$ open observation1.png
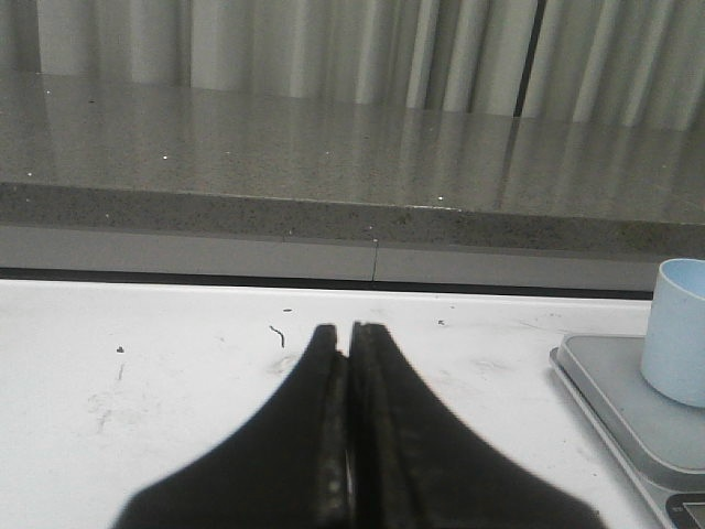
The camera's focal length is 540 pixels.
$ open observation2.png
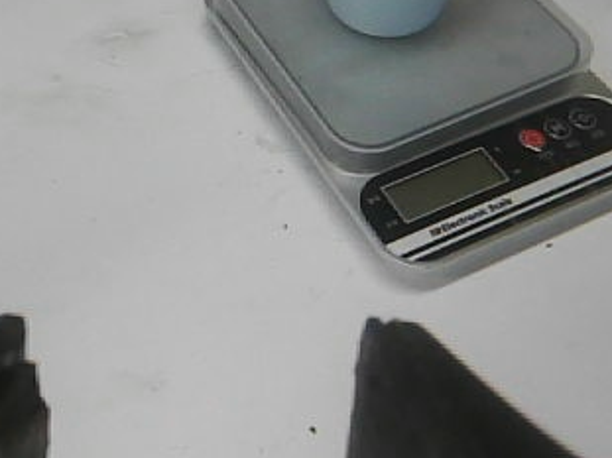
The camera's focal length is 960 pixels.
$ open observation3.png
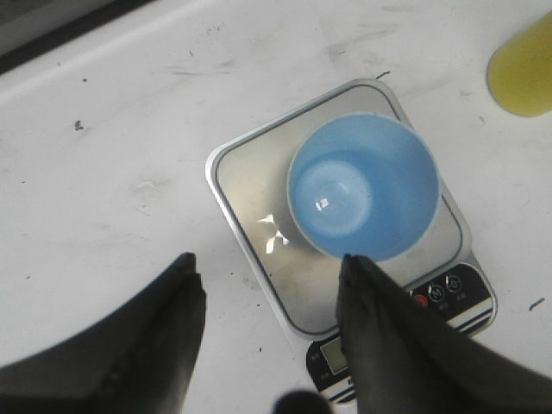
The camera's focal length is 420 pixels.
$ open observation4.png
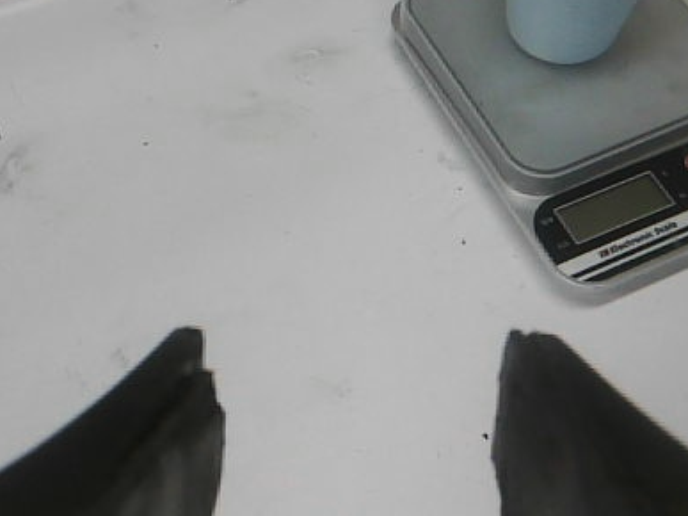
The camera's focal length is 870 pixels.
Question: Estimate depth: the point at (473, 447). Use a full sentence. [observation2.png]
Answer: The point at (473, 447) appears at a camera distance of 9.2 cm.

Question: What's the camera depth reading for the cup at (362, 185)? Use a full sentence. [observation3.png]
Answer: The depth of the cup at (362, 185) is 28.1 cm.

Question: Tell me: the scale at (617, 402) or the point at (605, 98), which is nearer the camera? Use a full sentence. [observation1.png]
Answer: Of the scale at (617, 402) and the point at (605, 98), nearest the camera position is the scale at (617, 402).

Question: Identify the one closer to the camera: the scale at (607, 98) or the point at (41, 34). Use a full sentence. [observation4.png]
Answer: Comparing how far the scale at (607, 98) and the point at (41, 34) are from the camera, the nearer is the scale at (607, 98).

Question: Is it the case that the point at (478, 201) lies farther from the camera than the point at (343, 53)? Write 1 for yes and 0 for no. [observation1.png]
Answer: 0

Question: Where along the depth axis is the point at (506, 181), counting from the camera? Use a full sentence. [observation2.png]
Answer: The depth of the point at (506, 181) is 43.5 cm.

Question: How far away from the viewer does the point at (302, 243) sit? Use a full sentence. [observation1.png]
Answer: Looking through the camera, the point at (302, 243) is about 53.2 cm away.

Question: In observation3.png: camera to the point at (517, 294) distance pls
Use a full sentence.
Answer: The distance between the camera and the point at (517, 294) comes out to 32.6 cm.

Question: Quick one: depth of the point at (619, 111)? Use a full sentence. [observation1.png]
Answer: In camera coordinates, the point at (619, 111) has a depth of 119.2 cm.

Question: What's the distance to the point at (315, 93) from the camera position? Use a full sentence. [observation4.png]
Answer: The distance from the camera to the point at (315, 93) is 47.7 cm.

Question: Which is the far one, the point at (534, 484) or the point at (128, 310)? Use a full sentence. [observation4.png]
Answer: Of the point at (534, 484) and the point at (128, 310), the one farther from the camera is the point at (128, 310).

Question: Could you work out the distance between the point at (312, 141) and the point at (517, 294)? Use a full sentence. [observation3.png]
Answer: The distance from the point at (312, 141) to the point at (517, 294) is 22.8 cm.

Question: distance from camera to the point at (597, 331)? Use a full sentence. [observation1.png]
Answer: The range from the camera to the point at (597, 331) is 53.1 cm.

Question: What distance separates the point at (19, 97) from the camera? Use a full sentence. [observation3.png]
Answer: The z-distance from the camera to the point at (19, 97) is 31.8 cm.

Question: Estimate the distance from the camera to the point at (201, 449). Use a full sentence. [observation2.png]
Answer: The camera is separated from the point at (201, 449) by 37.6 cm.

